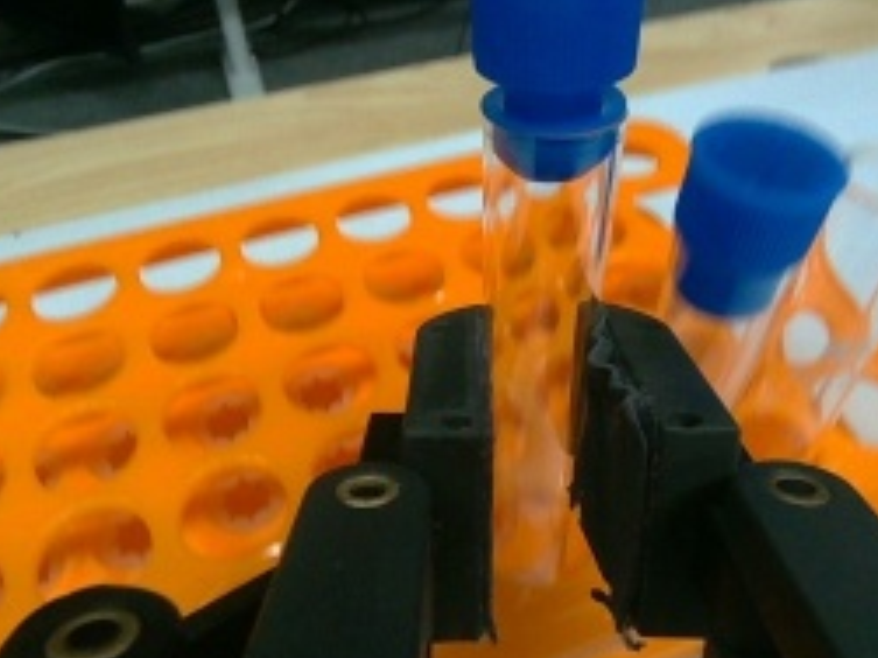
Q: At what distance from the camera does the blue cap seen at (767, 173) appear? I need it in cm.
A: 7.8cm
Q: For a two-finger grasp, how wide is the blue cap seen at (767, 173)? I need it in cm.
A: 1.4cm
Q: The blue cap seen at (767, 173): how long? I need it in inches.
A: 0.8in
